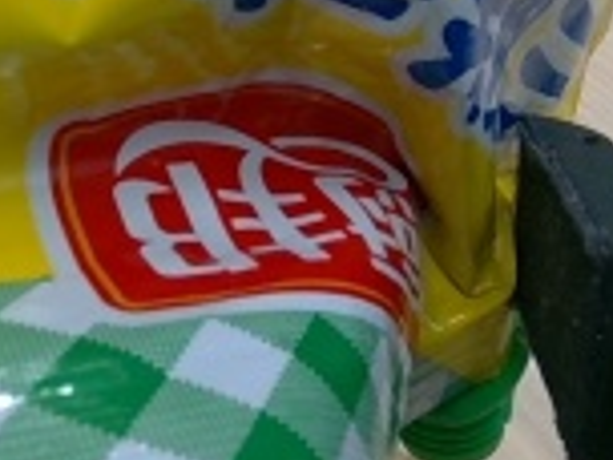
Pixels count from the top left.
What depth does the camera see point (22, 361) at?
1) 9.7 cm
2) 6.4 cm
2

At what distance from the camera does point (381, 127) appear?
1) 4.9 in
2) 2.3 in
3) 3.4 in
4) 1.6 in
3

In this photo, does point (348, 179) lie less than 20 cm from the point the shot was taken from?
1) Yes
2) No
1

